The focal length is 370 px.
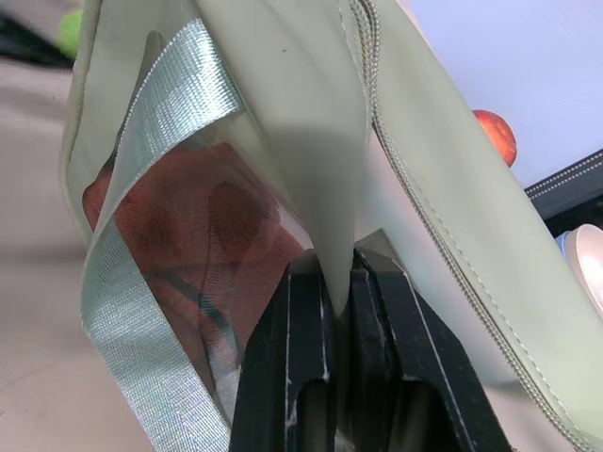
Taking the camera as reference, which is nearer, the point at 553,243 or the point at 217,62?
the point at 217,62

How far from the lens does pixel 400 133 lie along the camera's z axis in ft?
0.353

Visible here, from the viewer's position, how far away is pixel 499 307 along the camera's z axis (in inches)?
3.92

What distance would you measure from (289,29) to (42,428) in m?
0.179

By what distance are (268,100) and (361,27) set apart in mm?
41

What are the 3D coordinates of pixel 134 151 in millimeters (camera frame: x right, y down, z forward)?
(-37, -17, 86)

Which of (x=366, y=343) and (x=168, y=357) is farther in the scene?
(x=168, y=357)

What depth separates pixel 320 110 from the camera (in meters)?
0.072

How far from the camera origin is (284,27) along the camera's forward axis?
0.075 m

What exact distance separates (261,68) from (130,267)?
76 millimetres

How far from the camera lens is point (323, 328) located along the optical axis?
62 mm

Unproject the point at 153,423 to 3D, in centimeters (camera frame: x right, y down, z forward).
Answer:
(-4.3, 5.9, 11.0)

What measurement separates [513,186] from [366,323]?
7.0cm

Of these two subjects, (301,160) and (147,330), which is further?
(147,330)

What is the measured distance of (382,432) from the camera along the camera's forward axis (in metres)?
0.062

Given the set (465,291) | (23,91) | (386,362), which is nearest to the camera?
(386,362)

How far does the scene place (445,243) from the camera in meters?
0.104

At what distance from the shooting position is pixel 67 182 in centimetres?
15.9

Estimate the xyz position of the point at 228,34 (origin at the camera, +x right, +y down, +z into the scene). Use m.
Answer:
(-0.013, -0.037, 0.072)

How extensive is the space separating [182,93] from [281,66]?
0.070ft

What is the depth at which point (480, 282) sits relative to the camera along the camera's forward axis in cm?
10.1

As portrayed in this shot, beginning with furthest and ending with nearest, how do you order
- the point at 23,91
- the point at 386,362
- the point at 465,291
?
the point at 23,91 > the point at 465,291 > the point at 386,362

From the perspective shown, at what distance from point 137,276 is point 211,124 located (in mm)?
61
